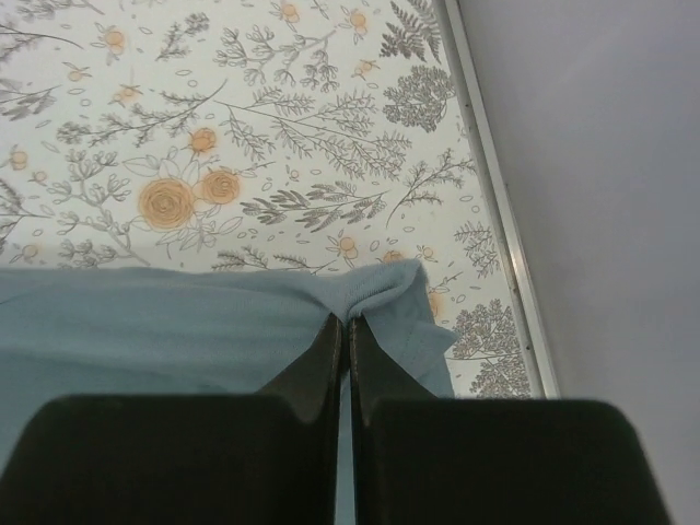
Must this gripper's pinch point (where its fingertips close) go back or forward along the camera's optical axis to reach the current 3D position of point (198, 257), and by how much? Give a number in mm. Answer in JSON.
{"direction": "forward", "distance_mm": 162}

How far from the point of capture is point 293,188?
33.0 cm

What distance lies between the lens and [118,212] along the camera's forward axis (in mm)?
309

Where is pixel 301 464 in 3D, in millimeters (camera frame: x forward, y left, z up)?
(50, 6, -23)

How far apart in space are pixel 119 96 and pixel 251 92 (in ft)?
0.321

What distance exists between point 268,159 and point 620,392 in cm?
30.6

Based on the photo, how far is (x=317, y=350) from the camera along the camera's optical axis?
0.353ft

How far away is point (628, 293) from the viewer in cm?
27.7

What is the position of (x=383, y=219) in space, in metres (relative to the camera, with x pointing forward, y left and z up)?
(0.336, -0.026, 0.038)

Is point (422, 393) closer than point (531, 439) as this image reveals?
No

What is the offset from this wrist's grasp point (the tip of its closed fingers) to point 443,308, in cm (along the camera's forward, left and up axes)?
(18.1, -7.3, -1.3)

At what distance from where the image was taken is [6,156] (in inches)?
11.96

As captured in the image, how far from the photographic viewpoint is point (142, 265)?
30.5cm

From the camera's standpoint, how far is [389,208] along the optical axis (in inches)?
13.30

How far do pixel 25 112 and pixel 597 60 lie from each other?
39.5 cm

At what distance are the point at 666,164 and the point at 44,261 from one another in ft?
1.302

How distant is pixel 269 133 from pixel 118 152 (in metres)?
0.112

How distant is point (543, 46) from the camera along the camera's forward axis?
31.0cm

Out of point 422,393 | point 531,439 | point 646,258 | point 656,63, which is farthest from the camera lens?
point 646,258

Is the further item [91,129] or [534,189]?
[534,189]

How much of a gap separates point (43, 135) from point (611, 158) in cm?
39.3

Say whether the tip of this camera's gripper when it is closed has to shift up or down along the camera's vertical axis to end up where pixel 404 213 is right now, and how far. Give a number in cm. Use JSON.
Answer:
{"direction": "up", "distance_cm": 6.1}

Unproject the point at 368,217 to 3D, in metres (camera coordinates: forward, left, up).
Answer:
(0.334, -0.014, 0.039)

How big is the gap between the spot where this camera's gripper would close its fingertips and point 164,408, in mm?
116

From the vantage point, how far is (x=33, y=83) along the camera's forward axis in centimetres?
31.5

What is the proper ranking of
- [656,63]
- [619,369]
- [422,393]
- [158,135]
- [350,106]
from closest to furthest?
1. [422,393]
2. [656,63]
3. [619,369]
4. [158,135]
5. [350,106]
